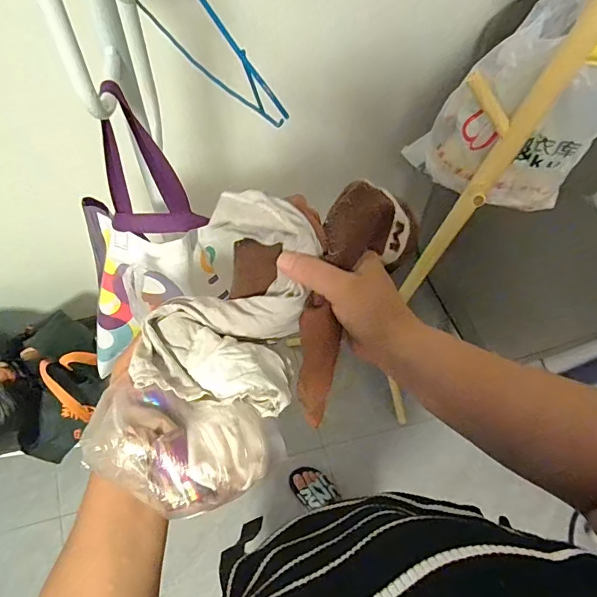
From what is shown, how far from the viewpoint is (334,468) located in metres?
1.287

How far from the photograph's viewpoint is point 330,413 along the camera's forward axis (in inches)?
51.76

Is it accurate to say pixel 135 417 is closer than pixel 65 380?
Yes

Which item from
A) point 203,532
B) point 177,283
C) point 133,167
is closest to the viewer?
point 133,167

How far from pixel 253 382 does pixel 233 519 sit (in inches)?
42.57

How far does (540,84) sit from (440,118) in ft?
0.550

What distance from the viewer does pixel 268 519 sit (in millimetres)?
1229

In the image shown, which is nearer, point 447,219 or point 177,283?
point 177,283

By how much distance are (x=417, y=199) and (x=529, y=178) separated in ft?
1.473

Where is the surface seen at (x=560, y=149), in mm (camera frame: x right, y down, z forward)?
(348, -197, 687)

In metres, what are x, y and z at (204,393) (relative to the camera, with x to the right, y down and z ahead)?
(-0.072, 0.071, 0.321)

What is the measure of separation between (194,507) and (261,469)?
0.199 ft

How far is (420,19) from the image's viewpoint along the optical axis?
97.9 cm

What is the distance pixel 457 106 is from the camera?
73.4cm

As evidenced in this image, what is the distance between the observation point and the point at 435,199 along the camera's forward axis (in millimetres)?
1156

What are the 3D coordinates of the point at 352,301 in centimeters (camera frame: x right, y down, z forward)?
(3.7, 0.4, 34.3)

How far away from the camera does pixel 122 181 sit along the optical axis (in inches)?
16.12

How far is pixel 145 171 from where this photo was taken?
40.2cm

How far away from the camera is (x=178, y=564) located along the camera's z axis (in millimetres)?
1170

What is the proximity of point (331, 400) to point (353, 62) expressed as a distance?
2.805 feet

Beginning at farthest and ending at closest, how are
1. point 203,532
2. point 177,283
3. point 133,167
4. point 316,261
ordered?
point 203,532, point 177,283, point 133,167, point 316,261

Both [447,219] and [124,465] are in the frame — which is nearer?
[124,465]

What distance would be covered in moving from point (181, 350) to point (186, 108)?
72.3cm
